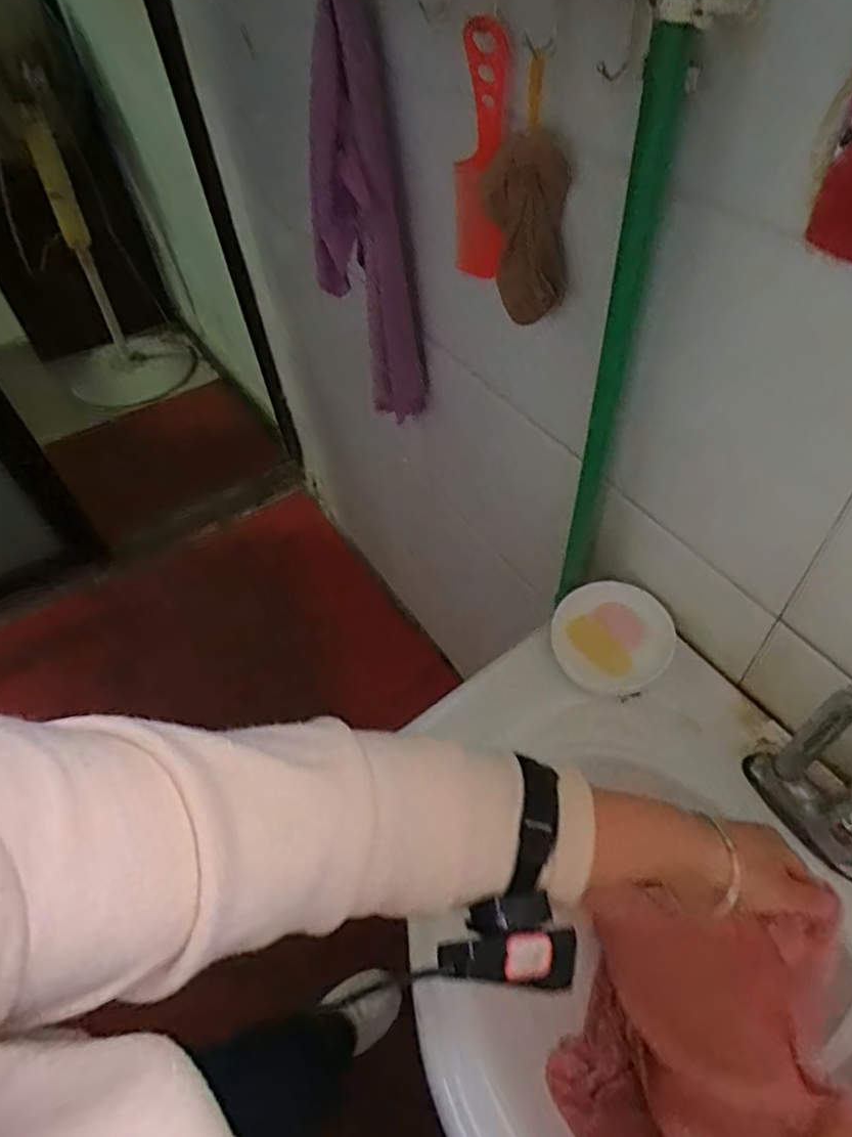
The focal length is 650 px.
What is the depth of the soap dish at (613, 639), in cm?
68.8
